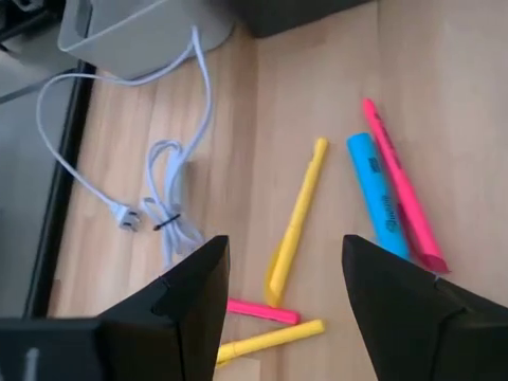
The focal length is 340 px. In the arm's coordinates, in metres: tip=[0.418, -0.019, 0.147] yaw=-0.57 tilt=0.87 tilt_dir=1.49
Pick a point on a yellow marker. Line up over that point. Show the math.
Yellow marker: at (282, 258)
Going straight down, the gripper lands at: (381, 295)
Error right in the picture ≈ -0.069 m
Error up in the picture ≈ 0.030 m
Picture right, in the arm's axes = (cos(yaw), sin(yaw)) = (cos(-0.57), sin(-0.57)) = (0.842, -0.540)
Picture up, in the arm's axes = (-sin(yaw), cos(yaw)) = (0.540, 0.842)
Move = error right · picture right + error up · picture up = -0.069 · (0.842, -0.540) + 0.030 · (0.540, 0.842) = (-0.042, 0.063) m
Target = tip + move = (0.418, -0.019) + (-0.042, 0.063) = (0.376, 0.044) m
Length of the move = √((-0.042)² + 0.063²) = 0.076 m
Lined up already (within 0.02 m)? 0.076 ≥ 0.02, so no
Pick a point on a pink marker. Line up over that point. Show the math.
Pink marker: at (432, 259)
Going straight down, the gripper lands at: (381, 295)
Error right in the picture ≈ 0.036 m
Error up in the picture ≈ 0.018 m
Picture right, in the arm's axes = (cos(yaw), sin(yaw)) = (cos(-0.57), sin(-0.57)) = (0.842, -0.540)
Picture up, in the arm's axes = (-sin(yaw), cos(yaw)) = (0.540, 0.842)
Move = error right · picture right + error up · picture up = 0.036 · (0.842, -0.540) + 0.018 · (0.540, 0.842) = (0.040, -0.004) m
Target = tip + move = (0.418, -0.019) + (0.040, -0.004) = (0.458, -0.023) m
Length of the move = √(0.040² + (-0.004)²) = 0.040 m
Lined up already (within 0.02 m)? 0.040 ≥ 0.02, so no
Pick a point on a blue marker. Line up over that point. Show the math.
Blue marker: at (372, 176)
Going straight down, the gripper lands at: (381, 295)
Error right in the picture ≈ 0.007 m (measured in the arm's xy plane; from this camera angle, the point appears left of the landing spot)
Error up in the picture ≈ 0.077 m
Picture right, in the arm's axes = (cos(yaw), sin(yaw)) = (cos(-0.57), sin(-0.57)) = (0.842, -0.540)
Picture up, in the arm's axes = (-sin(yaw), cos(yaw)) = (0.540, 0.842)
Move = error right · picture right + error up · picture up = 0.007 · (0.842, -0.540) + 0.077 · (0.540, 0.842) = (0.047, 0.061) m
Target = tip + move = (0.418, -0.019) + (0.047, 0.061) = (0.465, 0.042) m
Length of the move = √(0.047² + 0.061²) = 0.077 m
Lined up already (within 0.02 m)? 0.077 ≥ 0.02, so no
